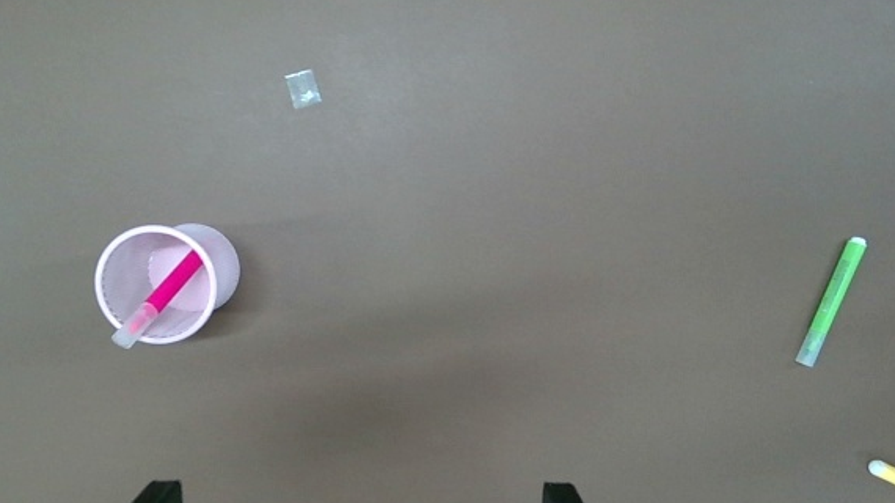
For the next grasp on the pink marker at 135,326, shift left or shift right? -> Left.
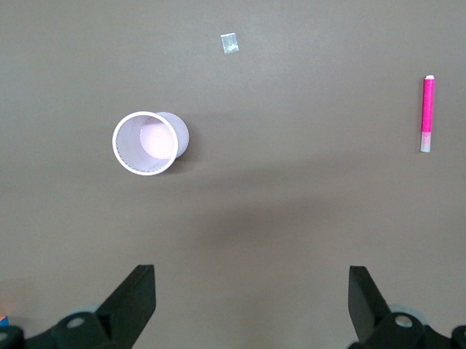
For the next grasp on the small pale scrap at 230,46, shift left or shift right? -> Left.
